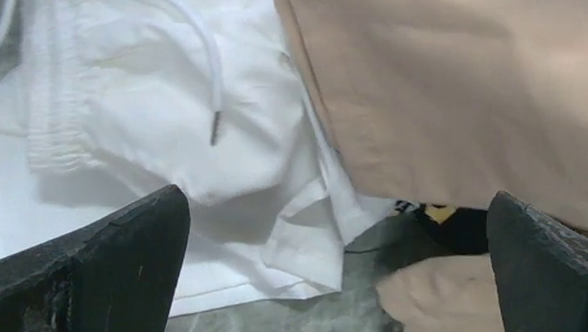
Distance from camera to the white garment at x=153, y=17: does it exceed 20 centimetres?
=> Yep.
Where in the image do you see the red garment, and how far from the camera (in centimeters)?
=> I can't spot any red garment.
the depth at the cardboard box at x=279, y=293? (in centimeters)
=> I can't spot any cardboard box.
